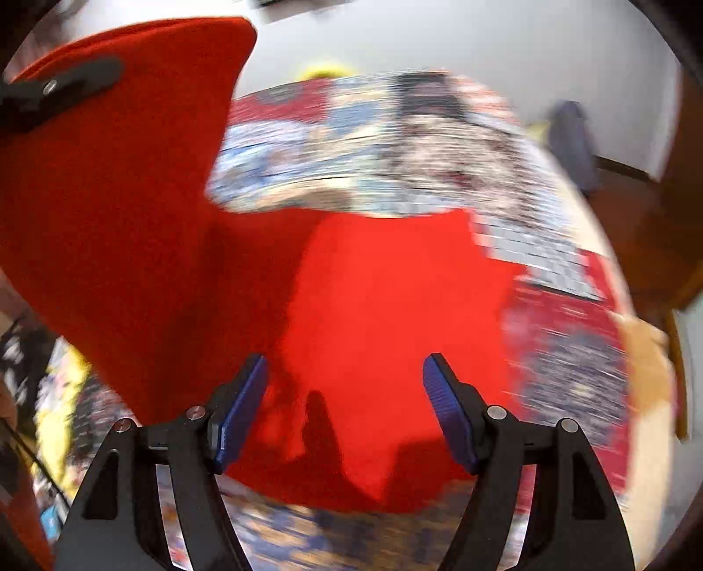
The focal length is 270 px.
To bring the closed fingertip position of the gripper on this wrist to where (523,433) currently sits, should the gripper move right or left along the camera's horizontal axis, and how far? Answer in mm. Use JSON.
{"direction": "right", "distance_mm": 56}

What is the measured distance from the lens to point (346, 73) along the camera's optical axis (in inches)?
38.00

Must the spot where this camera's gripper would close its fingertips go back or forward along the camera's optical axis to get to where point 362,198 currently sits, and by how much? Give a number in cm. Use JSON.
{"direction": "forward", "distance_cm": 16.2}

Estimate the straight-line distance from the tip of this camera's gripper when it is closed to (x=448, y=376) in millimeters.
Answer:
54

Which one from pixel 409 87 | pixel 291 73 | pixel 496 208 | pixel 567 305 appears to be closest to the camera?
pixel 567 305

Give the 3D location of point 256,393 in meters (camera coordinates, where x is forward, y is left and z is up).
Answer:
(0.094, 0.033, -0.039)

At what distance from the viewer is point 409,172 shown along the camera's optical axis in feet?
1.093

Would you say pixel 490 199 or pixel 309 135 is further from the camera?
pixel 309 135

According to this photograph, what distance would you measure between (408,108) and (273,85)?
108.9 centimetres

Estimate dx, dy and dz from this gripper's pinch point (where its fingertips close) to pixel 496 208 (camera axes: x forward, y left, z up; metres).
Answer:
(0.161, -0.191, 0.139)

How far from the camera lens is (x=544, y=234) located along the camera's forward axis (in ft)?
0.849

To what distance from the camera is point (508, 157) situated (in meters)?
0.322

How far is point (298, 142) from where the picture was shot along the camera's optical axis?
1.474 ft

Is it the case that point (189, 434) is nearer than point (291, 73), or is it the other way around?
point (189, 434)

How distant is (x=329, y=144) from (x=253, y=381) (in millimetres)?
434

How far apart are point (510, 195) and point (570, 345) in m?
0.227

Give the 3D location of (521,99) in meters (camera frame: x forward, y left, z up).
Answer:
(0.829, -0.843, 0.901)

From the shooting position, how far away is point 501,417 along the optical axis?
0.221 ft

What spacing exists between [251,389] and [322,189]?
0.273 metres

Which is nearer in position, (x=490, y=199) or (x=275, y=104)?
(x=490, y=199)

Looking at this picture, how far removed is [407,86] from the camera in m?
0.428

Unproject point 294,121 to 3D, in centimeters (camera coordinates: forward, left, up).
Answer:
(46.3, 9.8, 34.0)

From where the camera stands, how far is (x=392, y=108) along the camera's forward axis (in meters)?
0.394

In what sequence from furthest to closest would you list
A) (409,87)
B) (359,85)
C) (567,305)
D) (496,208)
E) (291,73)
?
(291,73), (359,85), (409,87), (496,208), (567,305)

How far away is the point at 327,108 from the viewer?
477 millimetres

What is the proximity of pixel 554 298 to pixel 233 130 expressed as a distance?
0.595m

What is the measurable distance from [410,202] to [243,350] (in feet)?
0.738
